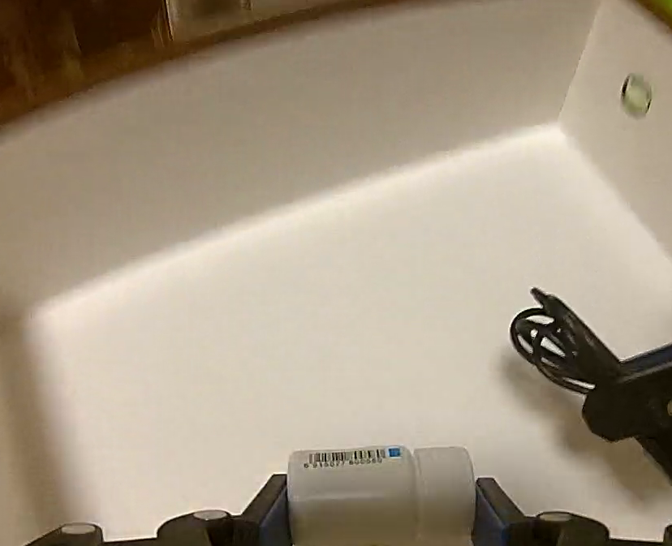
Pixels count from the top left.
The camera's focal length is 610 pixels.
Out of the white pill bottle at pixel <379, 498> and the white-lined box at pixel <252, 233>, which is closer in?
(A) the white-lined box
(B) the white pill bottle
B
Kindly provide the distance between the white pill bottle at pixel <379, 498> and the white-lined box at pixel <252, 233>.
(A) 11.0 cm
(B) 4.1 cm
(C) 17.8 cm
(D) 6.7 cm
C
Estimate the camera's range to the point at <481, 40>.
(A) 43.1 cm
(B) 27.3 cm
B
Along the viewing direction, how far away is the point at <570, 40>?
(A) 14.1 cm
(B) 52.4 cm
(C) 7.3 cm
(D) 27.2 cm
D
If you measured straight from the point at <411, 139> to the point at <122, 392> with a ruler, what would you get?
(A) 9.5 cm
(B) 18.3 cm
B
